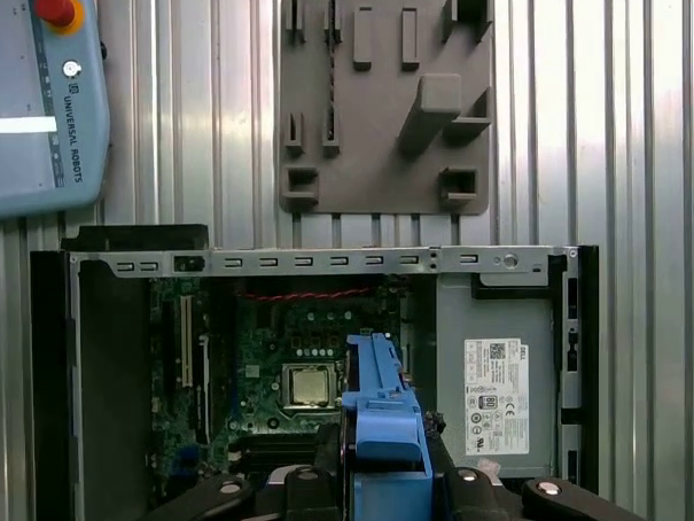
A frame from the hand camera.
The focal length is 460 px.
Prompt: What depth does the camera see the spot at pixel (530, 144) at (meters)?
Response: 0.454

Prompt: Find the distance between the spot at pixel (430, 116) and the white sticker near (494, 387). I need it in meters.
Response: 0.192

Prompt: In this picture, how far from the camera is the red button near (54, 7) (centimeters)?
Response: 39.5

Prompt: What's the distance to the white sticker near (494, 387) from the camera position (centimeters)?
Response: 29.8

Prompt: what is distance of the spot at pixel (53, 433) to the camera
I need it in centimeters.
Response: 28.6

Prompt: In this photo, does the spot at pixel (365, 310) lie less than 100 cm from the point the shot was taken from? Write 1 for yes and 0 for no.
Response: 1

